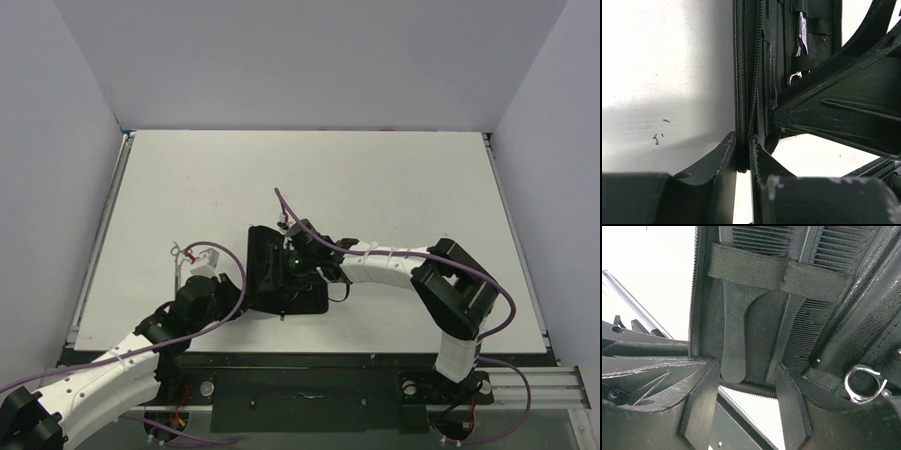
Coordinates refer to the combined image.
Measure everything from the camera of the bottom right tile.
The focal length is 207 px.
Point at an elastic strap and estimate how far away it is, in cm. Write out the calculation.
Position in the image: (755, 270)
Endpoints: (710, 260), (843, 288)
Apparent size = √((843 − 710)² + (288 − 260)²) = 136 px
True size ≈ 8.0 cm
Depth = focal length × true size ÷ apparent size = 207 × 8.0 ÷ 136 = 12.2 cm
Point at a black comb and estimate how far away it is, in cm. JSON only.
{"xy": [733, 344], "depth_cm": 15.8}
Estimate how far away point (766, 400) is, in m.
0.226
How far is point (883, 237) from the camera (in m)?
0.100
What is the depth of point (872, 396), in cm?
13.0
